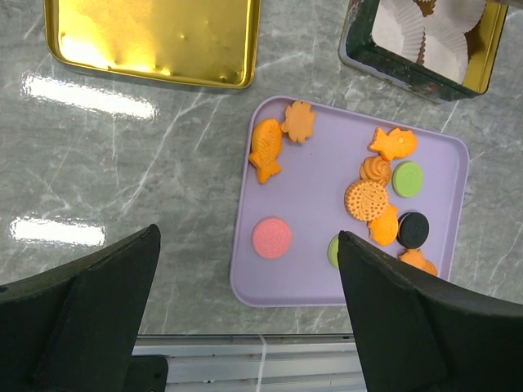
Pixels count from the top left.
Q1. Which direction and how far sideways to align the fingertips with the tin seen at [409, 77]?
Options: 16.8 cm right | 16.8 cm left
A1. 16.8 cm right

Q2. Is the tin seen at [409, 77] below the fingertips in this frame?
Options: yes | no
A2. no

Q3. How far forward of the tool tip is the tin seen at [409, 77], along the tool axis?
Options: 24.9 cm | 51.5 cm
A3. 24.9 cm

